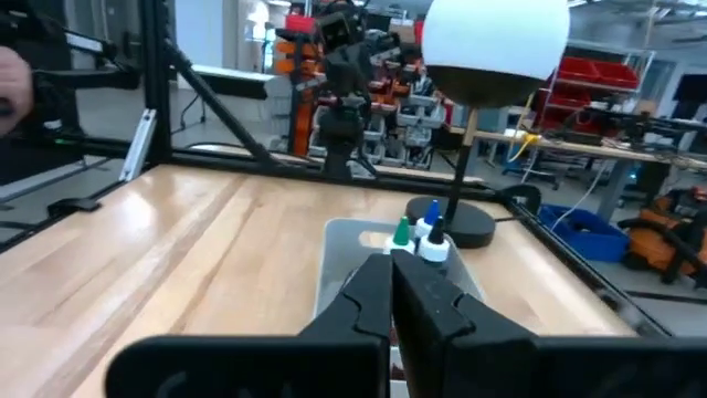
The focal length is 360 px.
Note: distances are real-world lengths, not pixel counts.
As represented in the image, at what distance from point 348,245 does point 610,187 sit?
3.02 meters

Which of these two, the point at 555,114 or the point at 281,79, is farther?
the point at 555,114

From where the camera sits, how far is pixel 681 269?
2256 millimetres

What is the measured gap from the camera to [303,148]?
105.75 inches

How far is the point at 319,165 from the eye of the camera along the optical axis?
30.60 inches

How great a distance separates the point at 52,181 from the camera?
7.893 ft

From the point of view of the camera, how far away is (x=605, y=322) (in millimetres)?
416

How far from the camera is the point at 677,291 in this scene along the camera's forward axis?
2170 millimetres

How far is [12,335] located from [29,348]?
2.5 centimetres

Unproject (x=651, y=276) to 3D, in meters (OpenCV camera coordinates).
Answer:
(1.910, 0.490, 2.290)

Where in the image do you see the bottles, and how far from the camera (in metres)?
[421,234], 0.359 metres

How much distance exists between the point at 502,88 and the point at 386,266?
1.535ft

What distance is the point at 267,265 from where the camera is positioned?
0.44 m

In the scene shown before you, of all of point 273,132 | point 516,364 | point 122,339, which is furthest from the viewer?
point 273,132

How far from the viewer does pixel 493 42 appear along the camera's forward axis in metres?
0.45

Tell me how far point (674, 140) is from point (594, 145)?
1.11 meters

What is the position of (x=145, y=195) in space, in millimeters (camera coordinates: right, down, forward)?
(-340, -9, 575)

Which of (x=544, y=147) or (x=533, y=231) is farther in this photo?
(x=544, y=147)
